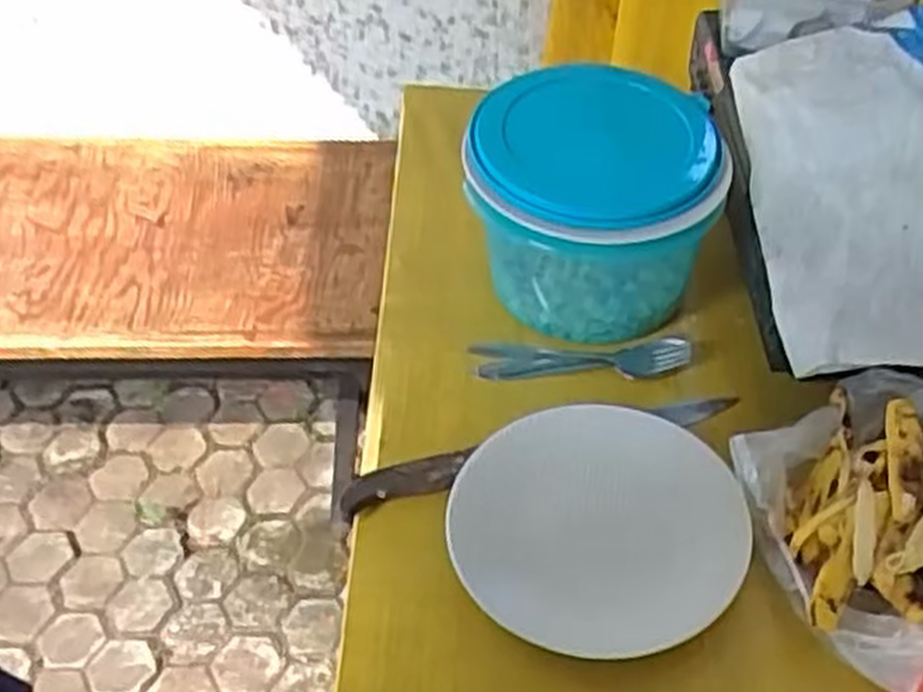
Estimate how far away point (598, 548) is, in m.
0.65
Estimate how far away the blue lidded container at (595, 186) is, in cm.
78.4
